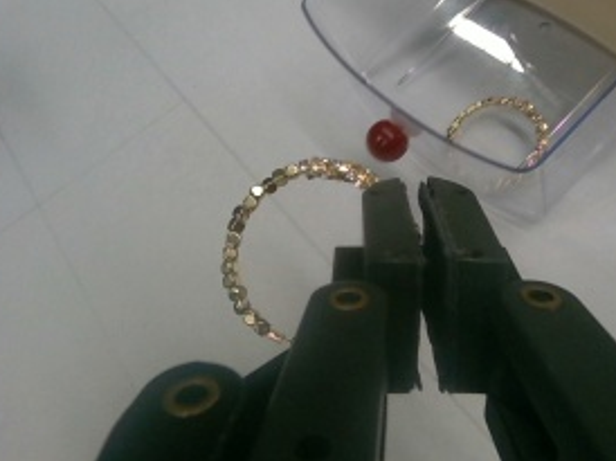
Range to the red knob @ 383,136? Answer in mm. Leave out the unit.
192
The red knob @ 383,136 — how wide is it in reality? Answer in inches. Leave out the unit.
0.6
